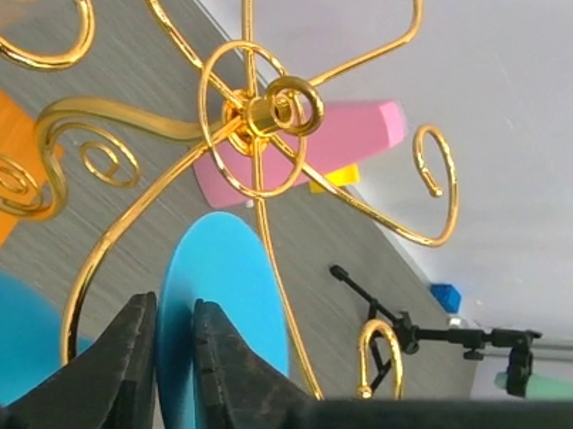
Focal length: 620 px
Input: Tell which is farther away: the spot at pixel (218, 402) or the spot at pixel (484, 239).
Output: spot at pixel (484, 239)
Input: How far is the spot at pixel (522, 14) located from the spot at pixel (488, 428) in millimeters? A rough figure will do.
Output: 630
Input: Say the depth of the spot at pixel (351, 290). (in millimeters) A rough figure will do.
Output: 838
